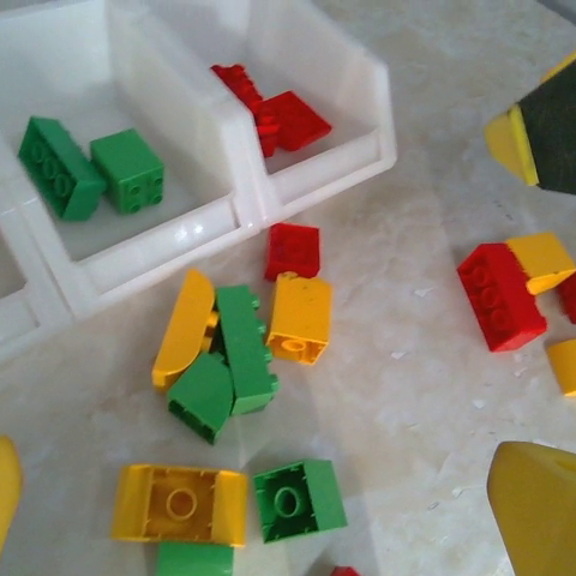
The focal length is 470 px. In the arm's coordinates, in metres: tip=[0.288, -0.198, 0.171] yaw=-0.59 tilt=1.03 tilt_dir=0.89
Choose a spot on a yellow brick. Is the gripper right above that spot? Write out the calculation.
Yellow brick: at (177, 505)
Spot straight below the gripper: (204, 532)
Error right in the image ~ -0.012 m
Error up in the image ~ 0.011 m
Image right, in the arm's axes = (cos(yaw), sin(yaw)) = (cos(-0.59), sin(-0.59)) = (0.831, -0.556)
Image up, in the arm's axes = (-sin(yaw), cos(yaw)) = (0.556, 0.831)
Move = error right * image right + error up * image up = -0.012 * (0.831, -0.556) + 0.011 * (0.556, 0.831) = (-0.004, 0.016) m
Goal = tip + move = (0.288, -0.198) + (-0.004, 0.016) = (0.284, -0.182) m
Length of the move = sqrt((-0.004)**2 + 0.016**2) = 0.016 m
Lined up (within 0.02 m)? 0.016 < 0.02, so yes
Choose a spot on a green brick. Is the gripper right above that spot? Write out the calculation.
Green brick: at (297, 497)
Spot straight below the gripper: (204, 532)
Error right in the image ~ 0.043 m
Error up in the image ~ 0.015 m
Image right, in the arm's axes = (cos(yaw), sin(yaw)) = (cos(-0.59), sin(-0.59)) = (0.831, -0.556)
Image up, in the arm's axes = (-sin(yaw), cos(yaw)) = (0.556, 0.831)
Move = error right * image right + error up * image up = 0.043 * (0.831, -0.556) + 0.015 * (0.556, 0.831) = (0.044, -0.011) m
Goal = tip + move = (0.288, -0.198) + (0.044, -0.011) = (0.332, -0.209) m
Length of the move = sqrt(0.044**2 + (-0.011)**2) = 0.045 m
Lined up (within 0.02 m)? 0.045 >= 0.02, so no
